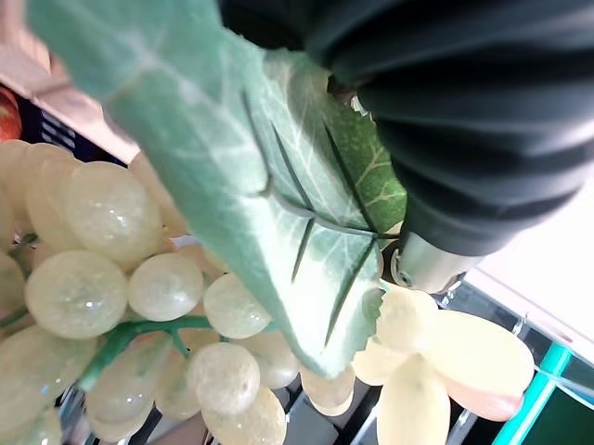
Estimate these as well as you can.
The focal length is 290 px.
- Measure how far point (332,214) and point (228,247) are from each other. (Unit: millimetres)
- 30mm.
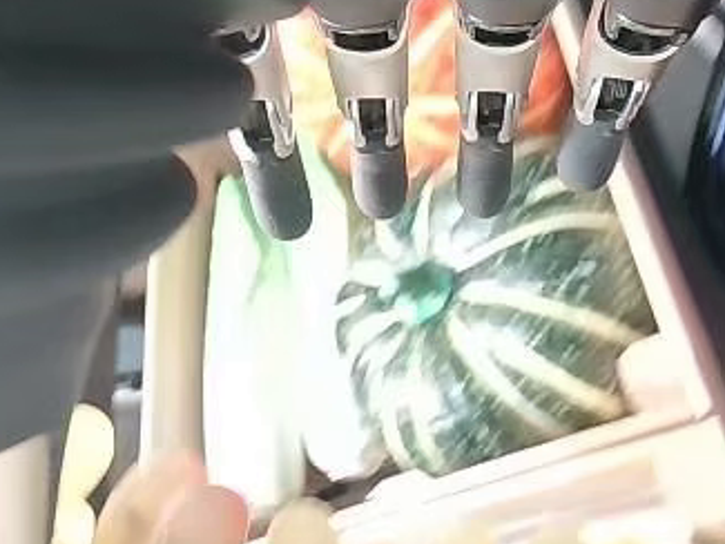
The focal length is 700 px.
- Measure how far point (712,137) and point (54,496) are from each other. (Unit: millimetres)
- 383mm.
